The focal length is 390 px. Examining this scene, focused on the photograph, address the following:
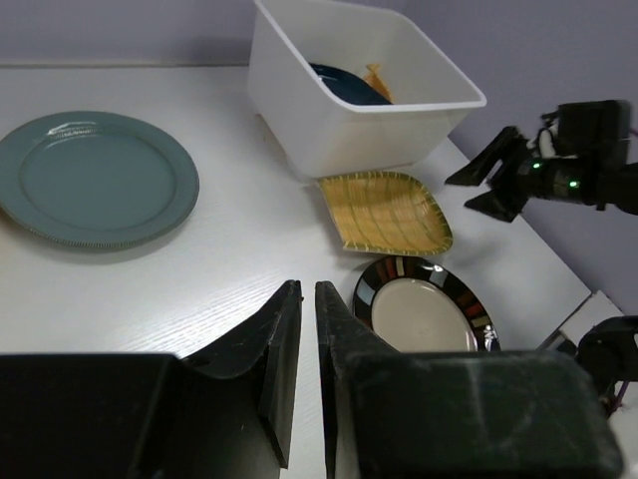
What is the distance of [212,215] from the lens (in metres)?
0.507

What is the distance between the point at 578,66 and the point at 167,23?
2.286 ft

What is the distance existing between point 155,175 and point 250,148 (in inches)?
6.39

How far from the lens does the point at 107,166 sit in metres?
0.478

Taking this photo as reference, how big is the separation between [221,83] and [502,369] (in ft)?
2.395

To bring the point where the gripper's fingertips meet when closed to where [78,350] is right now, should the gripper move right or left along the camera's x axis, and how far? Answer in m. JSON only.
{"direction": "left", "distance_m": 0.222}

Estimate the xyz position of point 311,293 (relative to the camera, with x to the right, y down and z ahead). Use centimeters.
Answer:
(-1.3, 6.2, 49.6)

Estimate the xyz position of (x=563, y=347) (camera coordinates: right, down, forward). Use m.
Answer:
(0.385, 0.163, 0.615)

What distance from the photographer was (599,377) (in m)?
0.472

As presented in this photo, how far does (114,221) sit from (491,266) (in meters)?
0.578

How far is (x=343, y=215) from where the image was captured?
570mm

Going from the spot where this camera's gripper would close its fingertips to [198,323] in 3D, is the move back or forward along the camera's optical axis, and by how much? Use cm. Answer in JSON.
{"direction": "forward", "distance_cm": 26.9}

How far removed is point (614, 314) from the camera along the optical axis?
71.7 cm

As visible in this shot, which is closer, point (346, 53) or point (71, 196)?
point (71, 196)

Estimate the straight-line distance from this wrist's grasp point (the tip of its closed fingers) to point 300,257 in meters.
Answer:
0.373

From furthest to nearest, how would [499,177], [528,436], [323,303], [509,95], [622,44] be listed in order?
[509,95]
[622,44]
[499,177]
[323,303]
[528,436]

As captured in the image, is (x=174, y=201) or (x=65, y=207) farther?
(x=174, y=201)

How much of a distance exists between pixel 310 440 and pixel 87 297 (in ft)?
0.879

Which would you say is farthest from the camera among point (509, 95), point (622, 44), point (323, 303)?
point (509, 95)

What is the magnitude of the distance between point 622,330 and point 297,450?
1.321ft

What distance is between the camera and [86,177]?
45.9cm

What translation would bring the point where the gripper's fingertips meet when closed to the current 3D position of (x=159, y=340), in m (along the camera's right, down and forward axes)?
(-0.158, 0.081, 0.244)

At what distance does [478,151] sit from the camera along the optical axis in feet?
2.792

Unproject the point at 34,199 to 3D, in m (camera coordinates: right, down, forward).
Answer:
(-0.311, -0.050, 0.418)

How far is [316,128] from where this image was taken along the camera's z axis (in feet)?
1.701

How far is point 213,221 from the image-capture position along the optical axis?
502 millimetres

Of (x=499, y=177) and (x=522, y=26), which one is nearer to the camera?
(x=499, y=177)
